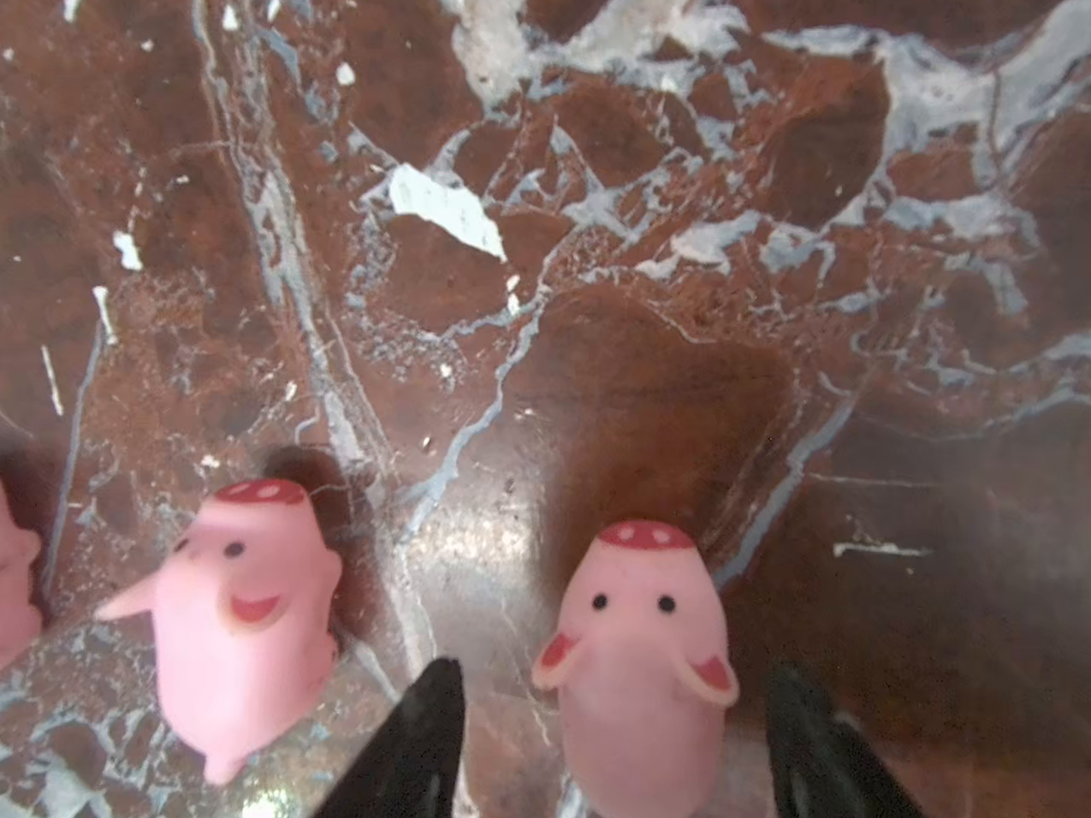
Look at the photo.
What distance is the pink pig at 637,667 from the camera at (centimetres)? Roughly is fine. The pink pig at 637,667 sits about 9 centimetres away.
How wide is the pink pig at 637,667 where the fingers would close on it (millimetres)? My estimate is 30 millimetres.
